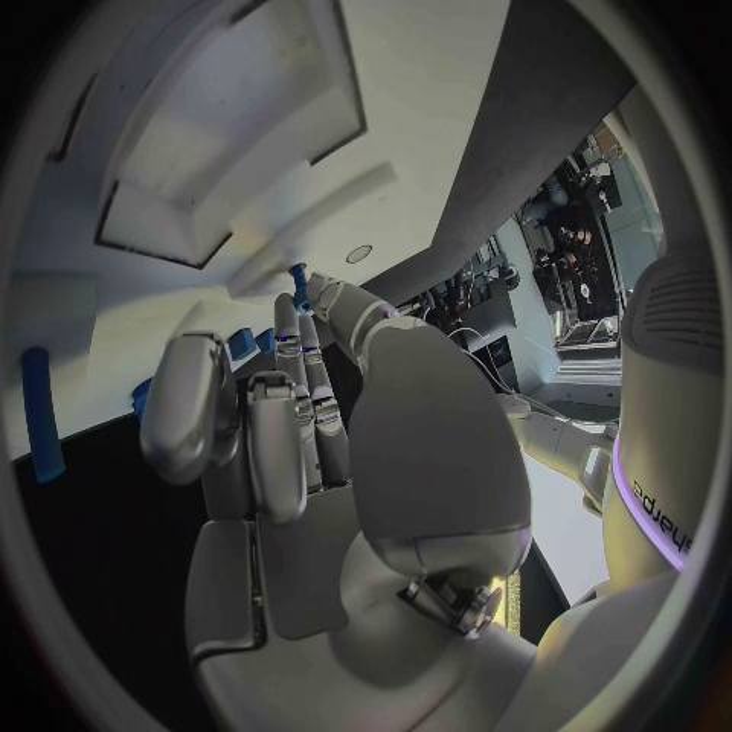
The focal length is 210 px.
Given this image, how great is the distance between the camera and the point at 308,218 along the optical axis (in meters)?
0.09

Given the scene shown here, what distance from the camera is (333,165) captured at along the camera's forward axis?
71 millimetres

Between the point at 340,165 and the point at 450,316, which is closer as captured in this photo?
the point at 340,165

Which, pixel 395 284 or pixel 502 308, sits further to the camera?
pixel 502 308

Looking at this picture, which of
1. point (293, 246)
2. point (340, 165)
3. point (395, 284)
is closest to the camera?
point (340, 165)

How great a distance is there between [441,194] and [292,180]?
0.381 ft

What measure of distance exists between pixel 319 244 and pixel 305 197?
34 millimetres

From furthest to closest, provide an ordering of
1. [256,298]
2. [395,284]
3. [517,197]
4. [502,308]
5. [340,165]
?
[502,308], [395,284], [517,197], [256,298], [340,165]

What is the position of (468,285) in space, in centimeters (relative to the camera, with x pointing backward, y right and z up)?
(-129.9, 77.0, 44.7)

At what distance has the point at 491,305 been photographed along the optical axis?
130.8cm

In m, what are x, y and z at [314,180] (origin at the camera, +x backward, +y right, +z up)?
(-0.074, -0.020, 0.064)

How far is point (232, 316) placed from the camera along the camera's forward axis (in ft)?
0.45

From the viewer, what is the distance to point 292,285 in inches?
5.74

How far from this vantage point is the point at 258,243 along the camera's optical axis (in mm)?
92

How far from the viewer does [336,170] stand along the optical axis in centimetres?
7.4

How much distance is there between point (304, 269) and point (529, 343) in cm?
343.6

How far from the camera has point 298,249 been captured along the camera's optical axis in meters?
0.11

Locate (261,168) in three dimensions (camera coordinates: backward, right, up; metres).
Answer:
(-0.043, -0.027, 0.044)

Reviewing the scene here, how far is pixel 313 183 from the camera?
0.08 metres

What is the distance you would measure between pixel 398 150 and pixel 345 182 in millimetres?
29

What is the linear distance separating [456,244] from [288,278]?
0.28 m

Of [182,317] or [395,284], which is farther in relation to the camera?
[395,284]

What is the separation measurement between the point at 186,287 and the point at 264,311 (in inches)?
3.05
